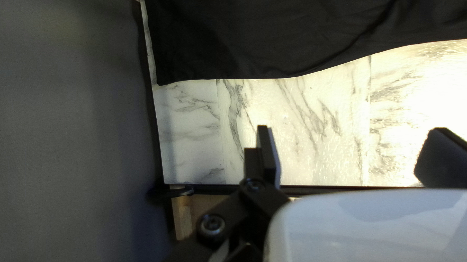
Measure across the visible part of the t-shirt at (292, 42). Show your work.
Physical span ≈ 53.9 cm
Opposite edges: (152, 42), (427, 42)
Span in pixels = 427 − 152 = 275 px
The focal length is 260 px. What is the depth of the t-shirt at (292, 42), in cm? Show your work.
Depth = focal length × physical span / span in pixels = 260 × 53.9 / 275 = 51.0 cm
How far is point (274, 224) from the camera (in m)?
0.075
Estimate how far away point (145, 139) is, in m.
0.620
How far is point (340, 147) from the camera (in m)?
0.540
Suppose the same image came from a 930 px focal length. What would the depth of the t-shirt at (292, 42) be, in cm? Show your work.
Depth = focal length × physical span / span in pixels = 930 × 53.9 / 275 = 182.3 cm
